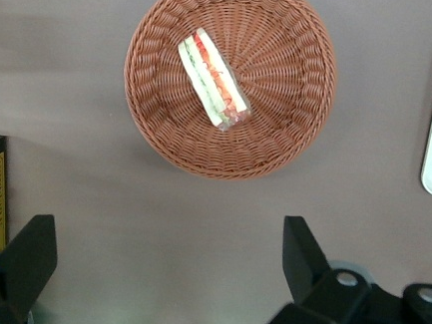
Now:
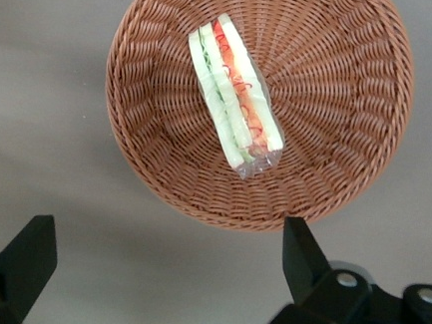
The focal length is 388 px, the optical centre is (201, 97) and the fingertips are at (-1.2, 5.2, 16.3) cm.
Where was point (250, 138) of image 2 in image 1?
[224, 105]
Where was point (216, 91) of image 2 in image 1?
[200, 79]
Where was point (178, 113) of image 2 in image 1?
[177, 102]
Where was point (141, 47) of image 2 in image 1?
[146, 58]
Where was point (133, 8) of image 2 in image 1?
[137, 32]
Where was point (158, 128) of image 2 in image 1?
[164, 114]
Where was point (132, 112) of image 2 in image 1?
[145, 104]
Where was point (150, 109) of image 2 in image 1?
[157, 101]
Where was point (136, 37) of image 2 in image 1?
[142, 51]
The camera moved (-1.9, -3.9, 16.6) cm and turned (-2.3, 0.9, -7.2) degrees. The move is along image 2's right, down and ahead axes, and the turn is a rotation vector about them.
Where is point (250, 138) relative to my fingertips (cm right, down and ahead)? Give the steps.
In image 1: (224, 105)
Lens distortion: small
With the camera's turn undone = (224, 105) rotated by (2.3, -0.9, 7.2) degrees = (218, 92)
Parallax in y = 92 - 138 = -46 px
Pixels from centre = 92 - 97 = -5 px
Depth = (focal length · move down - pixels from centre · move ahead) / parallax = (388 · (-3.9) - (-5) · 16.6) / (-46) = (-1513.2 - (-83)) / (-46) = -1430.2 / (-46) = 31.1 cm
Right of the camera = (x - centre x) · depth / focal length = (250 - 201) · 31.1 / 388 = 3.9 cm
Down from the camera = (y - centre y) · depth / focal length = (138 - 97) · 31.1 / 388 = 3.3 cm
From the fingertips = (right, down, depth) - fingertips = (3.9, 3.3, 31.1) - (-1.2, 5.2, 16.3) = (5.1, -1.9, 14.8) cm
Is that point where the fingertips would close? no
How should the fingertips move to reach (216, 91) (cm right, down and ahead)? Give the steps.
In image 1: (200, 79)
Lens distortion: small
With the camera's turn undone = (200, 79) rotated by (2.3, -0.9, 7.2) degrees = (197, 63)
Parallax in y = 63 - 91 = -28 px
Pixels from centre = 63 - 97 = -34 px
Depth = (focal length · move down - pixels from centre · move ahead) / parallax = (388 · (-3.9) - (-34) · 16.6) / (-28) = (-1513.2 - (-564.4)) / (-28) = -948.8 / (-28) = 33.9 cm
Right of the camera = (x - centre x) · depth / focal length = (216 - 201) · 33.9 / 388 = 1.3 cm
Down from the camera = (y - centre y) · depth / focal length = (91 - 97) · 33.9 / 388 = -0.5 cm
From the fingertips = (right, down, depth) - fingertips = (1.3, -0.5, 33.9) - (-1.2, 5.2, 16.3) = (2.5, -5.7, 17.6) cm
Is that point where the fingertips would close? no
